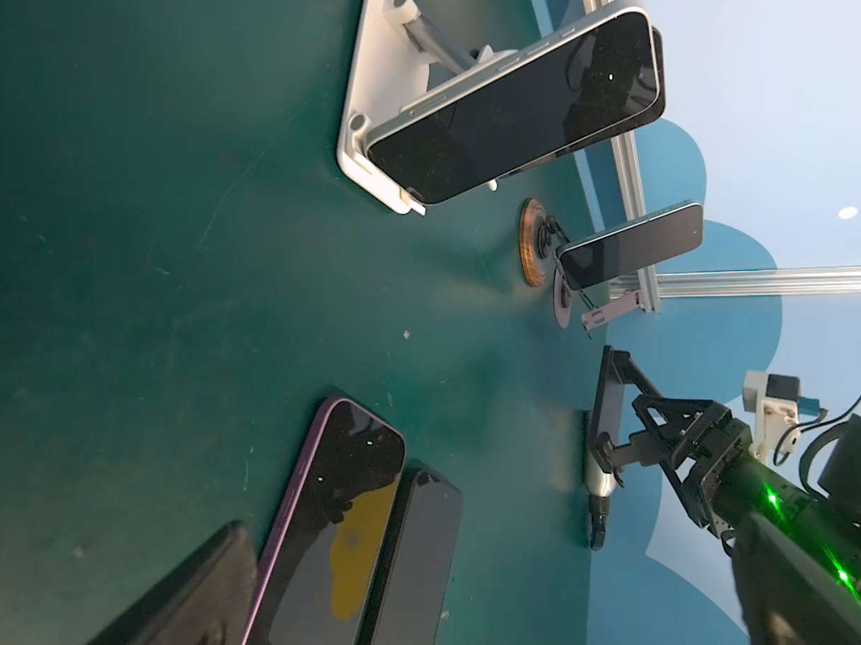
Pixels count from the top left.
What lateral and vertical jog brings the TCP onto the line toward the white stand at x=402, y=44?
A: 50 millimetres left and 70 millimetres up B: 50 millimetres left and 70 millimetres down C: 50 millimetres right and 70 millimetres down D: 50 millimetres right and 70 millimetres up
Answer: A
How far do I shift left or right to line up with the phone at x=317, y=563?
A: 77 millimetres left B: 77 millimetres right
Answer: A
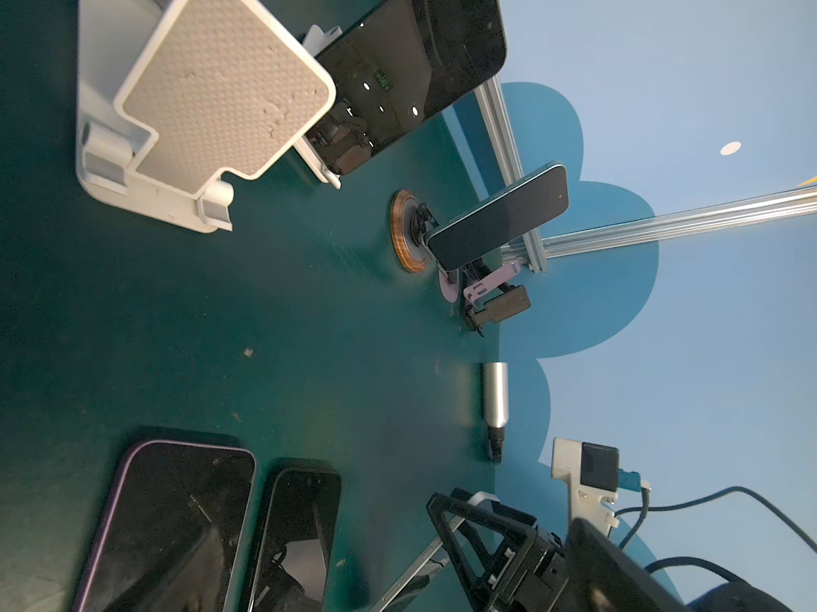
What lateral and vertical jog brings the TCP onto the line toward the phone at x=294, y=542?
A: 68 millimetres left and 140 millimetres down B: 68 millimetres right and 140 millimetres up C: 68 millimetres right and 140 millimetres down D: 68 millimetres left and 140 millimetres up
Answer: A
